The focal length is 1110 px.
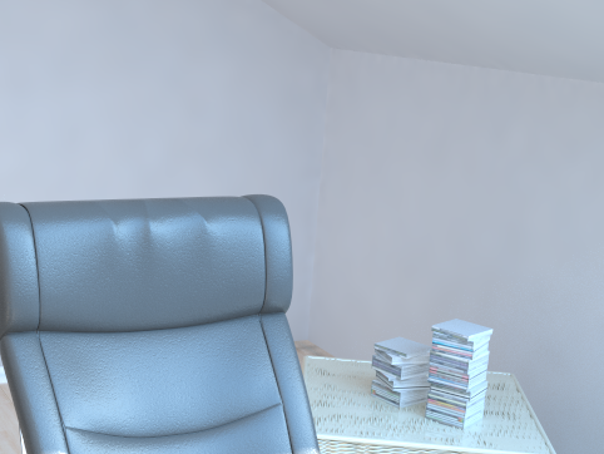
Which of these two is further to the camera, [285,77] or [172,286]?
[285,77]

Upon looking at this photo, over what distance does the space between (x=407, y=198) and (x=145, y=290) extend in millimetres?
2474

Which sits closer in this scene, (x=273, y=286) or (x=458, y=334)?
(x=273, y=286)

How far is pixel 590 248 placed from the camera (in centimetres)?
393

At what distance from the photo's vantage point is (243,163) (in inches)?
209

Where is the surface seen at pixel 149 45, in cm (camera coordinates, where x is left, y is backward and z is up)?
(68, -496, 81)

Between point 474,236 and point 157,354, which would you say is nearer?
point 157,354

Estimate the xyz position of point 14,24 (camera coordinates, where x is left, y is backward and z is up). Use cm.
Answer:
(121, -465, 86)

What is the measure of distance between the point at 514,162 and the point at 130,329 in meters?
2.13

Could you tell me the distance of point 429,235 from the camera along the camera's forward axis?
4.75 m

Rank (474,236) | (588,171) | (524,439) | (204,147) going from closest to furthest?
(524,439), (588,171), (474,236), (204,147)

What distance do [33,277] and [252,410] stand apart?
0.60 m

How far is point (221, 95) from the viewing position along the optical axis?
5181 mm

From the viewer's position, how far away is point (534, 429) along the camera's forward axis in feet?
11.2

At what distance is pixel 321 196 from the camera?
18.1ft

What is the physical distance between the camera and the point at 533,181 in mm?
4180

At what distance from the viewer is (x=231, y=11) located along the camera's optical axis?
5120 mm

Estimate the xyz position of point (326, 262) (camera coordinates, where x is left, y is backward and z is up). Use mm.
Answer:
(-117, -5504, -177)

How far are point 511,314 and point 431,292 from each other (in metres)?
0.51

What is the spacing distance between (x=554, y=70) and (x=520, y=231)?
0.61 meters

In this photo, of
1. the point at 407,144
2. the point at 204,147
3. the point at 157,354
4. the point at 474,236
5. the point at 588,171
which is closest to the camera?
the point at 157,354

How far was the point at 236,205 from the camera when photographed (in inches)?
106

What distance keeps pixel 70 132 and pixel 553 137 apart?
81.1 inches
